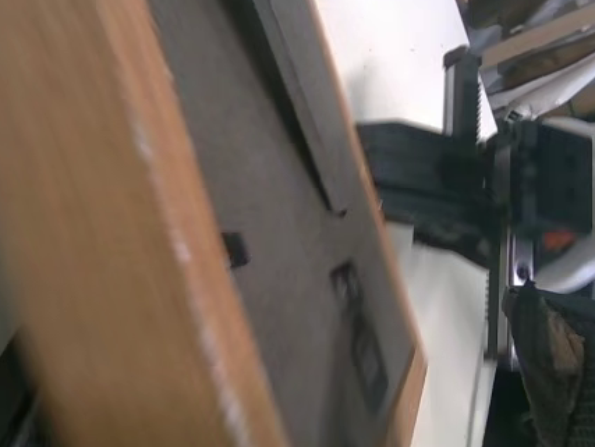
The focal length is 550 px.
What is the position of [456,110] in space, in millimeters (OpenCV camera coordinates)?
(58, -41, 208)

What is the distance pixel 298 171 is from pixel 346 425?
4.6 cm

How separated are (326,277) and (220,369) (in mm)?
49

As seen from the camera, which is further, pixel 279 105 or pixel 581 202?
pixel 581 202

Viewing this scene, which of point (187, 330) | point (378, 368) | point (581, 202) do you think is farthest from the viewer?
point (581, 202)

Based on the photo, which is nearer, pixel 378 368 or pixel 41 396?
pixel 41 396

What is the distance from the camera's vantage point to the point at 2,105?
0.058 metres

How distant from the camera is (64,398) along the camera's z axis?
0.059m

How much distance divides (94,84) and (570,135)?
162mm

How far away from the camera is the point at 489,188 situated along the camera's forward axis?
0.187 meters

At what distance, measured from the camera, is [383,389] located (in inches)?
4.60

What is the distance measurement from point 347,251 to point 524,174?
0.294 ft

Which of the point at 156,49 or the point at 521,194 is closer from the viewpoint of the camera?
the point at 156,49

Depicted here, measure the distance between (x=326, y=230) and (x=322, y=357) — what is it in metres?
0.029

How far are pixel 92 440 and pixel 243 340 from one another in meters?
0.020

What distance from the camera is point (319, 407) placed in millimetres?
83

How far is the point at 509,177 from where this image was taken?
7.19 inches

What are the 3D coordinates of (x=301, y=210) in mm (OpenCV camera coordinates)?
(1, -2, 100)

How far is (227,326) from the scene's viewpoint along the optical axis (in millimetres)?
60

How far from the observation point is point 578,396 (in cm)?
7.6

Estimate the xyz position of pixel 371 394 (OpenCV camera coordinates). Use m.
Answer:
(0.015, 0.034, 0.108)

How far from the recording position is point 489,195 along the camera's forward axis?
0.613 feet

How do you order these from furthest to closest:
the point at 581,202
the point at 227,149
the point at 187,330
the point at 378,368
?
the point at 581,202
the point at 378,368
the point at 227,149
the point at 187,330
